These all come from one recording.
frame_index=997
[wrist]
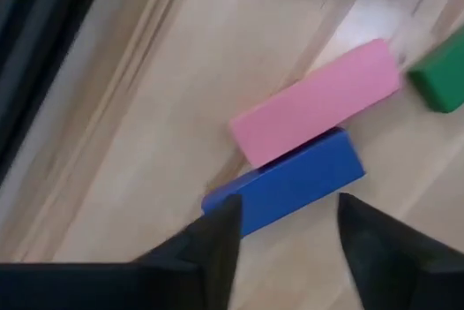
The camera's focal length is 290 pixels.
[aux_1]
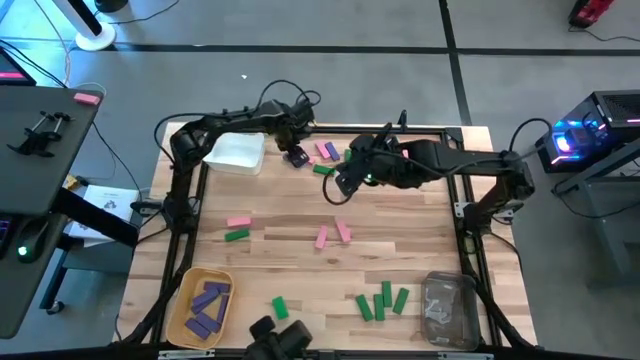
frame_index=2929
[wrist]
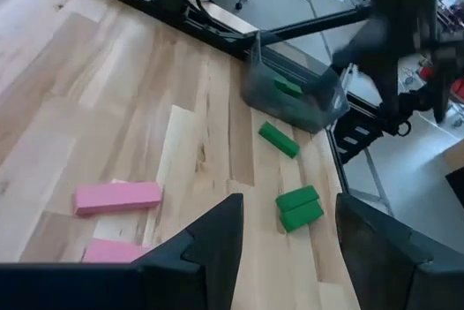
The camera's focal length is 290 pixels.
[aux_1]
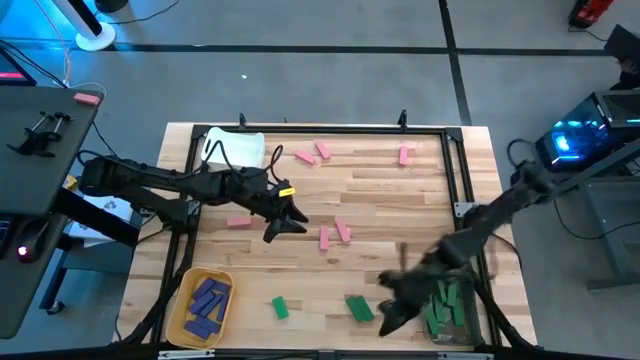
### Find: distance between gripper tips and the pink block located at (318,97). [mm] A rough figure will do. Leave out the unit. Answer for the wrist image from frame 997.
47

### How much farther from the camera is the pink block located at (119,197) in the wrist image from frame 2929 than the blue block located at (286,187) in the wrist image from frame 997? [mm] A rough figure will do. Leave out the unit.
152

